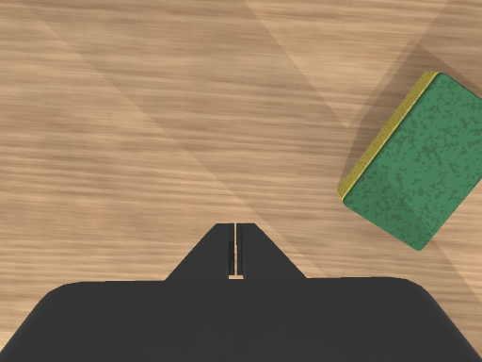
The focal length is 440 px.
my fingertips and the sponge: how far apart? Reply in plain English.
Distance from the fingertips to the sponge: 16.6 cm.
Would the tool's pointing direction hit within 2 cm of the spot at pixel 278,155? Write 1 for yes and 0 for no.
0
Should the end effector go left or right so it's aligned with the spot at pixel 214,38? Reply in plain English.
From the hand's current position, the spot at pixel 214,38 is to the left.
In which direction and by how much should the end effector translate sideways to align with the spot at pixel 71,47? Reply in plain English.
The sideways correction needed to align the end effector with the spot at pixel 71,47 is 10.7 cm left.
